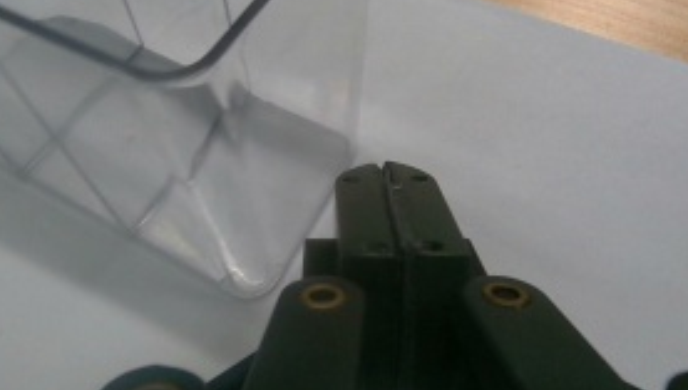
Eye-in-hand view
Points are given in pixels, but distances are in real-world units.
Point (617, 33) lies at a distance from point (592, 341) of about 5.3 inches.
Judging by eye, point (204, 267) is 5.5 inches from the camera.
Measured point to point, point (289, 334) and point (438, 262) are 1.0 inches apart.
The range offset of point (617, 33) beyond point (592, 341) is 3.0 inches.
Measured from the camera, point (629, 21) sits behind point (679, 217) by 2.5 inches.
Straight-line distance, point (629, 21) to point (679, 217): 4.0 inches.
